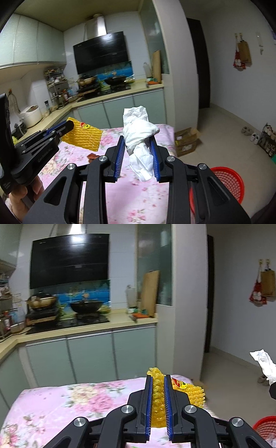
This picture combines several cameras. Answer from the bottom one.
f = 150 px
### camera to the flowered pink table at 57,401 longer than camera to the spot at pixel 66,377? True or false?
False.

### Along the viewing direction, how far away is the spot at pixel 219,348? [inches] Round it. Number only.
91

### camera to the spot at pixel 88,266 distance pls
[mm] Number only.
1360

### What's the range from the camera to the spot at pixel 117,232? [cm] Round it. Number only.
144

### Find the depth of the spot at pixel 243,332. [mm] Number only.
1807

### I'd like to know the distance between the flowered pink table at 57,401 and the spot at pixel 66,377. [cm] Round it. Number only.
78

